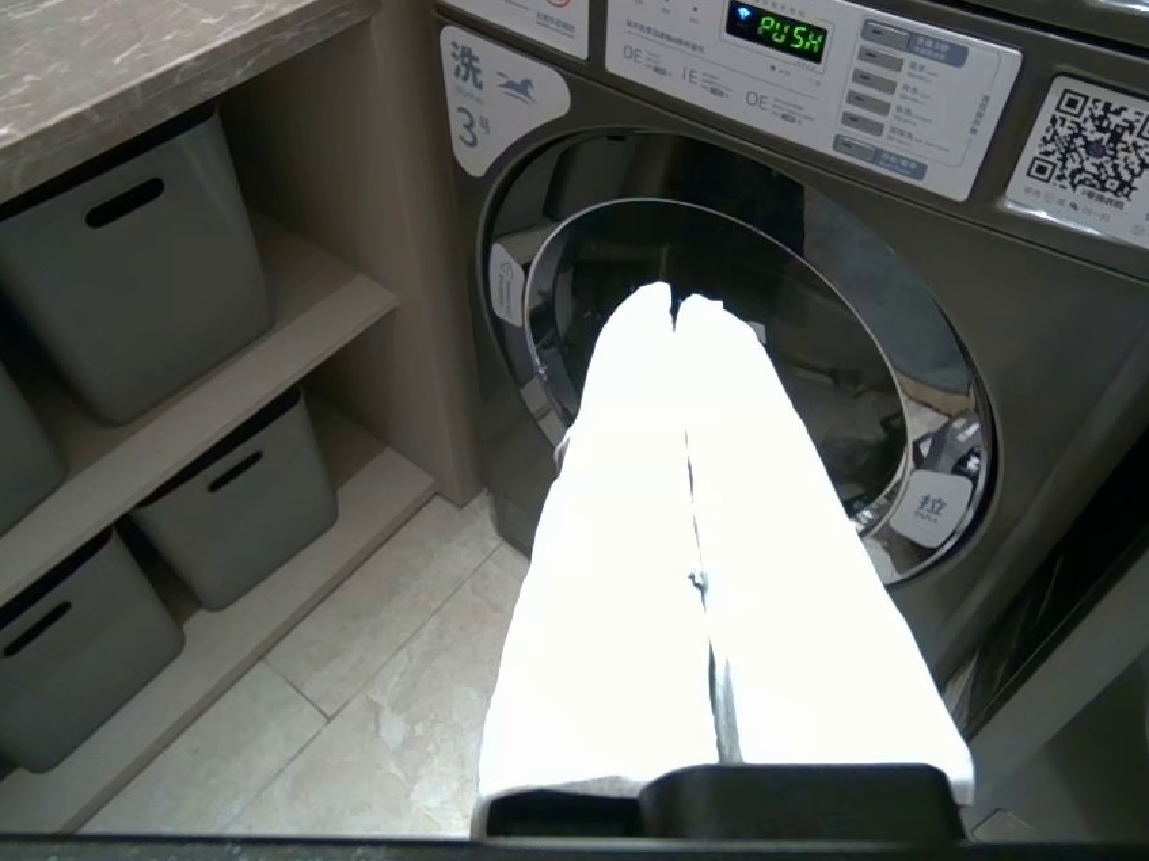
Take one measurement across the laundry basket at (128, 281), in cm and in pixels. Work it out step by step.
True size ≈ 23.2 cm
Edge pixels: (30, 331), (247, 221)
Size in pixels = √((247 − 30)² + (331 − 221)²) = 243 px
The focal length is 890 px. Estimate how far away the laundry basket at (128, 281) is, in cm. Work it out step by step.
Depth = focal length × true size / size in pixels = 890 × 23.2 / 243 = 85.0 cm
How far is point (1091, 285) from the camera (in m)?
0.554
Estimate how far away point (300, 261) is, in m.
1.160
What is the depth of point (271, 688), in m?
1.251
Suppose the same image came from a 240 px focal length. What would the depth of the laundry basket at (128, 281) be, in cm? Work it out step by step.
Depth = focal length × true size / size in pixels = 240 × 23.2 / 243 = 22.9 cm
